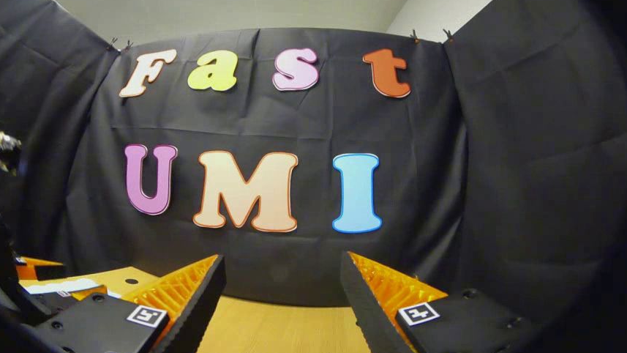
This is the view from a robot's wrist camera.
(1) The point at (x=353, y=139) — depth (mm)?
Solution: 850 mm
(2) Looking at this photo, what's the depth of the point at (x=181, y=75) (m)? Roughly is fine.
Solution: 0.87 m
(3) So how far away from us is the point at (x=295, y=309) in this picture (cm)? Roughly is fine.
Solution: 74 cm
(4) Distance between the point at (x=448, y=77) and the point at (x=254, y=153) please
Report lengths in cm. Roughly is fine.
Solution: 95 cm
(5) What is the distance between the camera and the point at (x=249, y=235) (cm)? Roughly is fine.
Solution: 77 cm
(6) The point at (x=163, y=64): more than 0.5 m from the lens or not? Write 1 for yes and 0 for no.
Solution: 1
